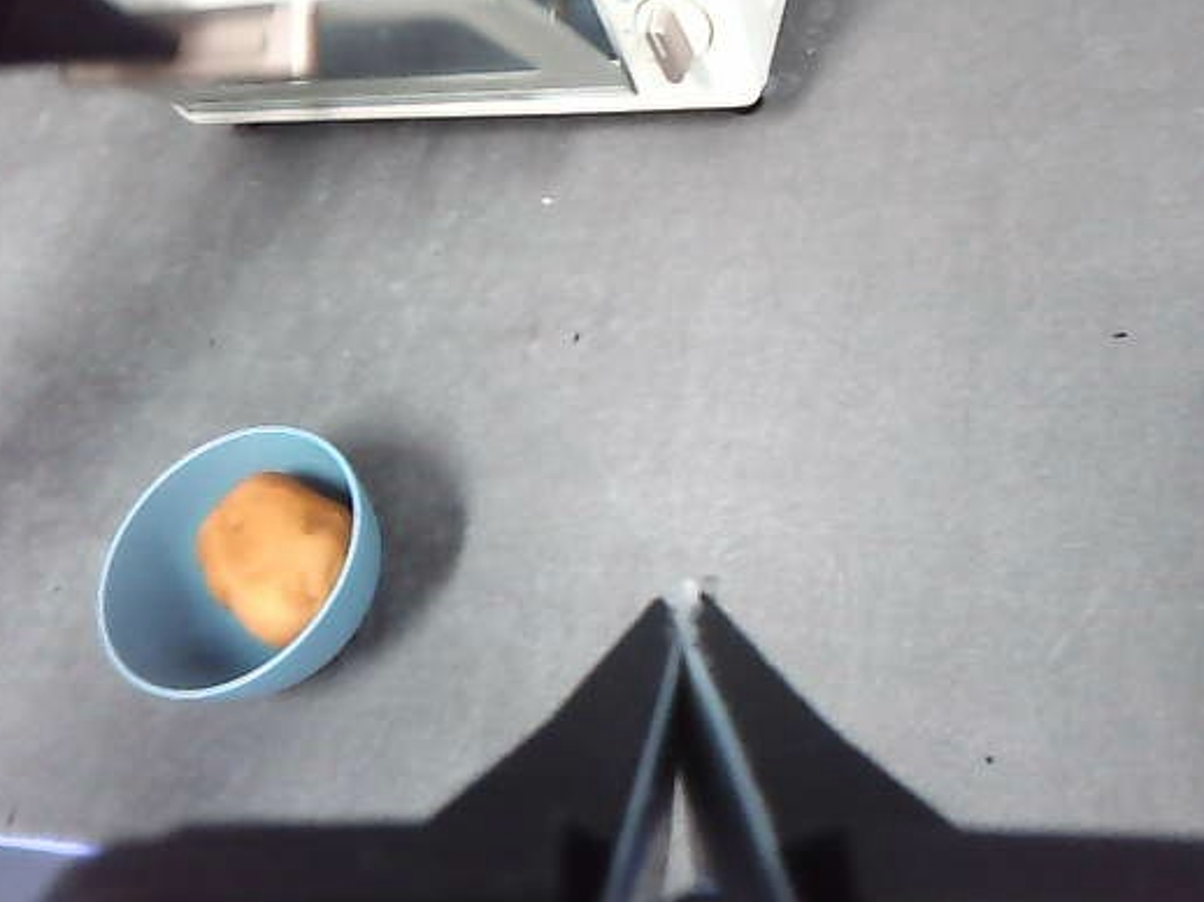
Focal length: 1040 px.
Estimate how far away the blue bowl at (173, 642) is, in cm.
45.8
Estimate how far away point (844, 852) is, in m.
0.059
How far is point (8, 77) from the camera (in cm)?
75.8
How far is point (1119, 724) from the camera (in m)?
0.371
